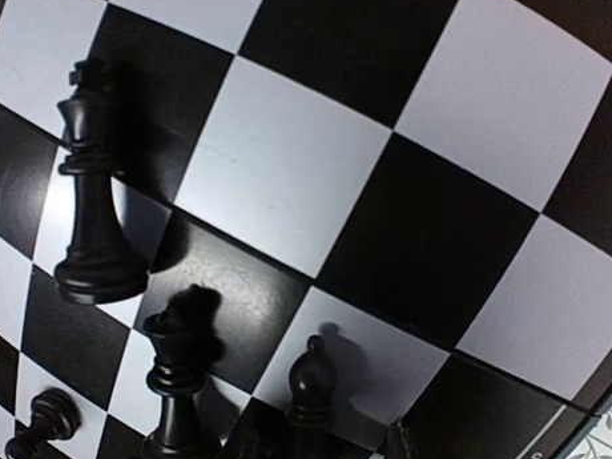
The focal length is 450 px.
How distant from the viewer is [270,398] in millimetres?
96

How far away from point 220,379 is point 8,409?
0.085m

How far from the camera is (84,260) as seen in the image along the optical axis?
0.078m

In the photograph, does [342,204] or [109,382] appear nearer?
[342,204]

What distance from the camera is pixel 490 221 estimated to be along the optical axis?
0.078 m

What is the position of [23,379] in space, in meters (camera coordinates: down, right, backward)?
(0.045, -0.084, -0.113)

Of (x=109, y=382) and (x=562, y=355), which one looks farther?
(x=109, y=382)

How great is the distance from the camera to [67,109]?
0.250 ft

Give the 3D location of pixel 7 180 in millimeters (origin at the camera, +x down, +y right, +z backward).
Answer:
(-12, -74, -95)

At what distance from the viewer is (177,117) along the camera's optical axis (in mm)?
83

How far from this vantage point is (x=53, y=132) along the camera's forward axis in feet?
0.292

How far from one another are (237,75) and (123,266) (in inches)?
1.63

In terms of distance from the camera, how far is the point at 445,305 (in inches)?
3.30

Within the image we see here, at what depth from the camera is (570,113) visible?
7.0 cm

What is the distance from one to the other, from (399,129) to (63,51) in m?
0.073

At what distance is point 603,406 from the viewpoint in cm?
8.4

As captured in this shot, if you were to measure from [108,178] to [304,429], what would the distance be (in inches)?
2.44

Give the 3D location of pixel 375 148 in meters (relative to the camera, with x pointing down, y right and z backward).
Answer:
(-0.014, 0.012, -0.078)

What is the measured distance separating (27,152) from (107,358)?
0.175ft
